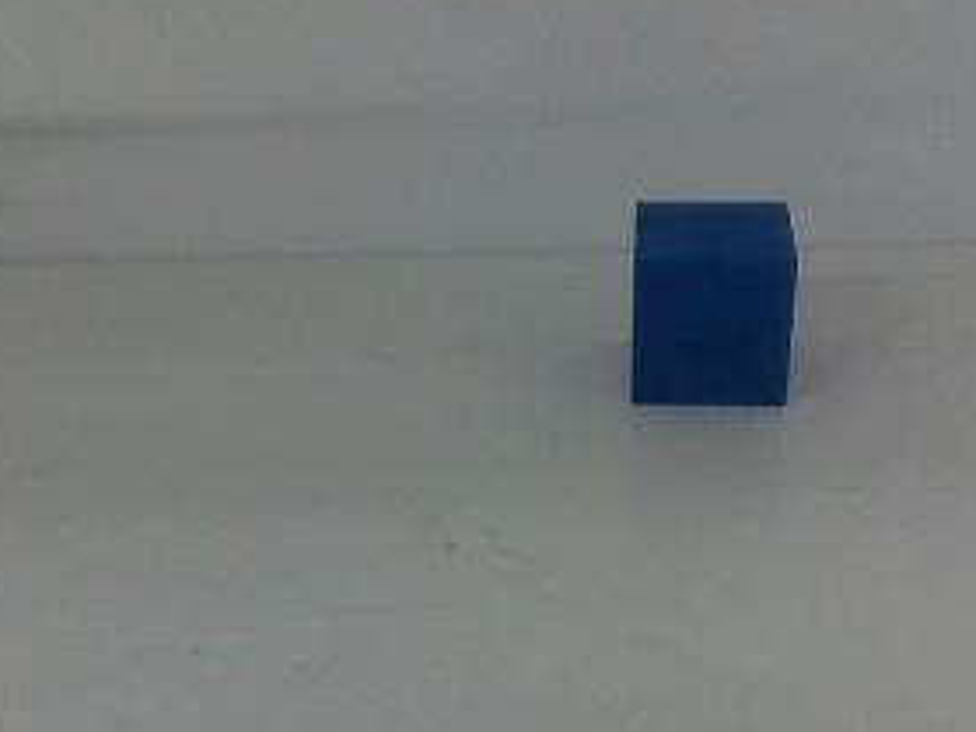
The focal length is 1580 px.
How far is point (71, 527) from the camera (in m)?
0.463
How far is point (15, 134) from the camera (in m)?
0.626
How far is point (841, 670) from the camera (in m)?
0.390
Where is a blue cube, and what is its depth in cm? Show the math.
Location: (715, 246)
Opposite edges: (711, 404), (717, 205)
Apparent size = √((717 - 711)² + (404 - 205)²) = 199 px
True size ≈ 6.7 cm
Depth = focal length × true size / apparent size = 1580 × 6.7 / 199 = 53.2 cm
